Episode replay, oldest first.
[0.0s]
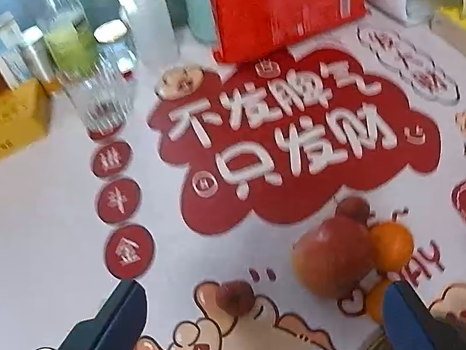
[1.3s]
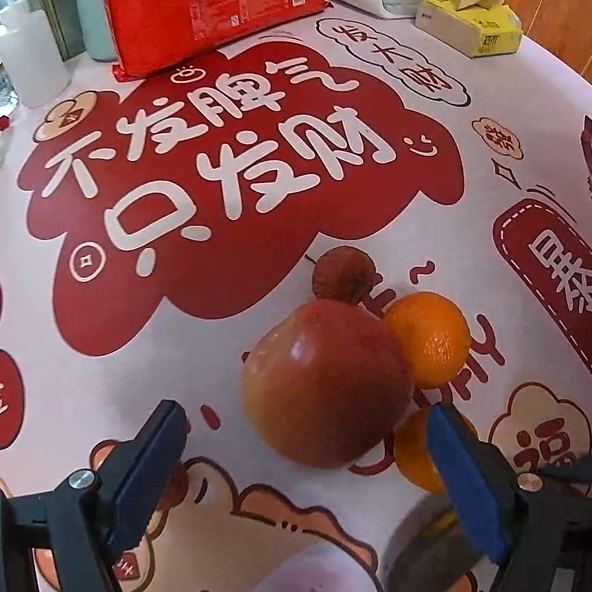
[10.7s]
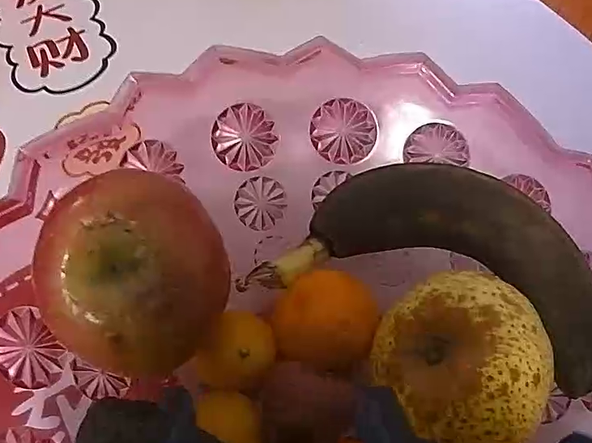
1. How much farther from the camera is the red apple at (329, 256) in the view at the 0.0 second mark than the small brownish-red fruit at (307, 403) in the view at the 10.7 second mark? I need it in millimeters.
104mm
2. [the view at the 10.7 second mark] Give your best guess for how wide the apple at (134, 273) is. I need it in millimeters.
roughly 61mm
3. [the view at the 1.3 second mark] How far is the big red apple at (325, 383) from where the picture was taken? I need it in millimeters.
roughly 119mm
